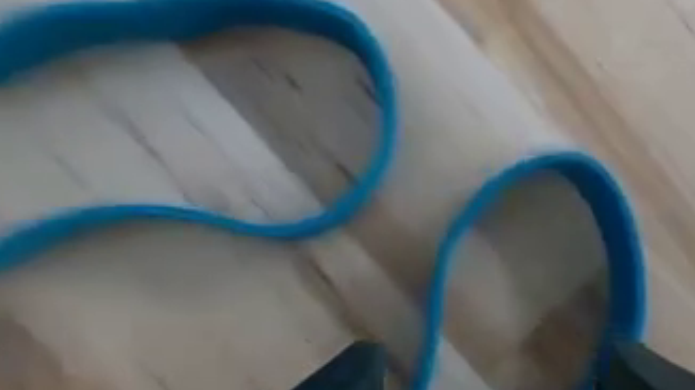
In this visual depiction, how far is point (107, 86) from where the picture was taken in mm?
141

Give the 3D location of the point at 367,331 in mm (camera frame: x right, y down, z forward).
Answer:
(4, 27, 135)

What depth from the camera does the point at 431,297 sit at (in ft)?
0.438

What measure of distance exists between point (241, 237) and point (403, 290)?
1.30 inches

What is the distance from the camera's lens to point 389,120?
136mm

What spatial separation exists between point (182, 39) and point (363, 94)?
0.036 meters

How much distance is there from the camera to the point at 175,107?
0.140 metres

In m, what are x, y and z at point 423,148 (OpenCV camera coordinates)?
(0.015, -0.009, 0.137)

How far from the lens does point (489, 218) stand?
0.135 m

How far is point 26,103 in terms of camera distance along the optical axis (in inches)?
5.57

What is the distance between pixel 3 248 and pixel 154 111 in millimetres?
38

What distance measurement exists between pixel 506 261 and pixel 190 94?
0.228ft

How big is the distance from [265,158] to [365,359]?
56 mm

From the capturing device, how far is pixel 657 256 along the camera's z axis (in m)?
0.133

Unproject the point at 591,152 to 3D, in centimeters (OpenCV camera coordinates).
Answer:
(4.9, -0.9, 13.6)

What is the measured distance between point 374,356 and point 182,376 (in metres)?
0.057

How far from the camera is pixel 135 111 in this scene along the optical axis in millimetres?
140

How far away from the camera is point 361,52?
138 millimetres
